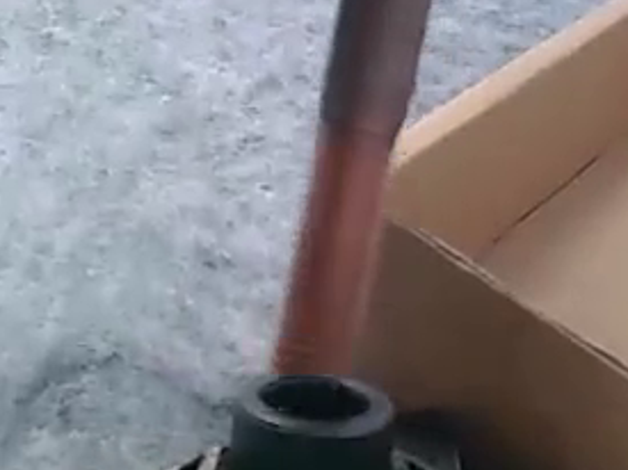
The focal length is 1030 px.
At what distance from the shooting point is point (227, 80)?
272 millimetres

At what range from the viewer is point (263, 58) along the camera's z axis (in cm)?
28.2

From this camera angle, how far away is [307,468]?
0.367 feet

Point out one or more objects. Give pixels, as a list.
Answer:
- copper bolt (357, 151)

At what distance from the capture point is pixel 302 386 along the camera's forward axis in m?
0.127
